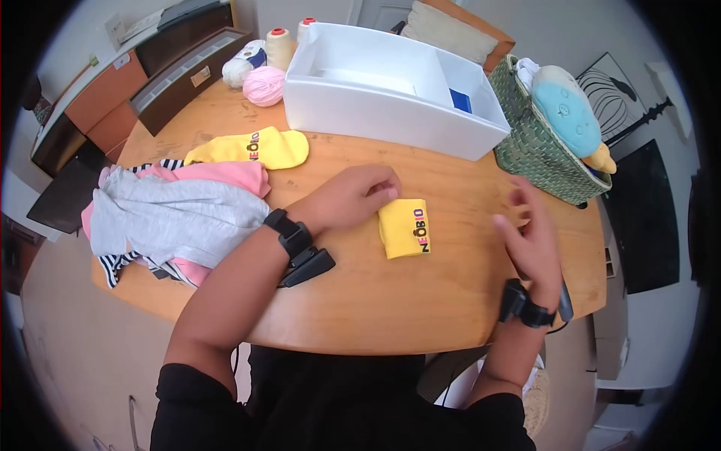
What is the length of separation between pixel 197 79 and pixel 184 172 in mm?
248

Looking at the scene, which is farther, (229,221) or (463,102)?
(463,102)

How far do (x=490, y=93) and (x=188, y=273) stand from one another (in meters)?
0.577

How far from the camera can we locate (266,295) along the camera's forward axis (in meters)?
0.265

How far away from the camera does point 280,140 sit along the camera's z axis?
0.344 metres

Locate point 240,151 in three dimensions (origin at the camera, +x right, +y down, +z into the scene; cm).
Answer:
(-18.3, -12.1, 32.4)

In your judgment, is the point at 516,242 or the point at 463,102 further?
the point at 463,102

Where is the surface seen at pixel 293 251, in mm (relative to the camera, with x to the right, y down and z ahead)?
(-72, 28, 264)

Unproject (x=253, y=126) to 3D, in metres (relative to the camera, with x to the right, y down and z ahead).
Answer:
(-0.181, -0.180, 0.356)

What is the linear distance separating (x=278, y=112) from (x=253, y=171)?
0.504ft

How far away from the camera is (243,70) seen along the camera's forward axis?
332 mm

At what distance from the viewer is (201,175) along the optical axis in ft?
0.834

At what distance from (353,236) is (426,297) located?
0.146 meters

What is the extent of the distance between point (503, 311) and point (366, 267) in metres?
0.230

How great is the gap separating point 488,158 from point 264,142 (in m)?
0.456

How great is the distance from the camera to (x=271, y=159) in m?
0.338

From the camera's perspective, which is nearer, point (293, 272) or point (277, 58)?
point (293, 272)

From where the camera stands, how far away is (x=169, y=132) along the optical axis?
0.325 m

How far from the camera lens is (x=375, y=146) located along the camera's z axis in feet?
1.268

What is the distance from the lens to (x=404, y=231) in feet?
1.088

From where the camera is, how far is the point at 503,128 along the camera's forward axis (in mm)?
311
